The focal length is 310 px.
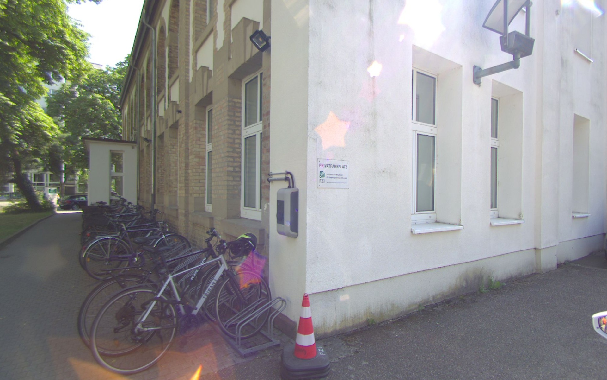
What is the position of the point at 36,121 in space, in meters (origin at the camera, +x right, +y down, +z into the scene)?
(-13.40, -3.39, 15.50)

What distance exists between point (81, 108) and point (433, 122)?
33794 millimetres

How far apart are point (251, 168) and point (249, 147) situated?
0.41 metres

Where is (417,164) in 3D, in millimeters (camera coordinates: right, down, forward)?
(1869, -450, 5195)

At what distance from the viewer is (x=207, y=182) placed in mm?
7018

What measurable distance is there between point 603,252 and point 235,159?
332 inches

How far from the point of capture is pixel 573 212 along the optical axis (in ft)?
24.1

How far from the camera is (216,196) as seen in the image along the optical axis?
17.9 feet

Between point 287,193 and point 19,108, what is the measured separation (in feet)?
61.9

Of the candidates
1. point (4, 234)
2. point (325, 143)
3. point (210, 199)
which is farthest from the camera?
point (4, 234)

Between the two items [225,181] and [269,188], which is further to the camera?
[225,181]

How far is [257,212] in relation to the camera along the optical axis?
4.19 metres

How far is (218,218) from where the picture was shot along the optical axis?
5164mm

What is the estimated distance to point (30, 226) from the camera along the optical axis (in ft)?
39.6

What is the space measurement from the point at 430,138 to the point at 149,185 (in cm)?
1002

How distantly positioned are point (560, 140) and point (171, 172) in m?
10.1

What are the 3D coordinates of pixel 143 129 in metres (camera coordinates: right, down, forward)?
(-6.58, -2.45, 12.62)

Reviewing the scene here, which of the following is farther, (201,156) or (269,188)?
(201,156)

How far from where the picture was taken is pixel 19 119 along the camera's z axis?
1676 centimetres

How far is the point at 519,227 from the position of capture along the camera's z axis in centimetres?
575

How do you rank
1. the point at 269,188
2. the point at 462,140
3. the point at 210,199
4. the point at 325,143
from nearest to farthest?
1. the point at 325,143
2. the point at 269,188
3. the point at 462,140
4. the point at 210,199

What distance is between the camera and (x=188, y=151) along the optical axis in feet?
23.3
